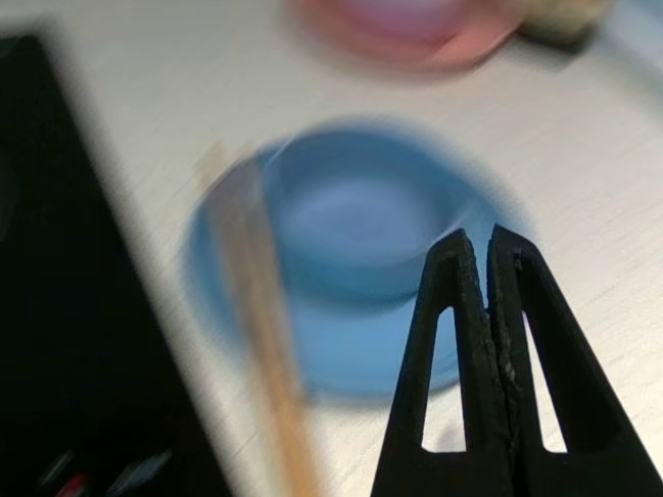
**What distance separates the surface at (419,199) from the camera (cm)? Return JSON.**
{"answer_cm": 39.1}

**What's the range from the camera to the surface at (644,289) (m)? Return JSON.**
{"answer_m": 0.370}

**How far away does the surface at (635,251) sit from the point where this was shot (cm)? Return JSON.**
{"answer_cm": 38.8}

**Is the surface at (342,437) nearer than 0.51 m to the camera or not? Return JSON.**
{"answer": true}

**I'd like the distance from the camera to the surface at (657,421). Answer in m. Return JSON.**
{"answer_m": 0.315}

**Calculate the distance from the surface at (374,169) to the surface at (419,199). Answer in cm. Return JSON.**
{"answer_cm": 3.3}

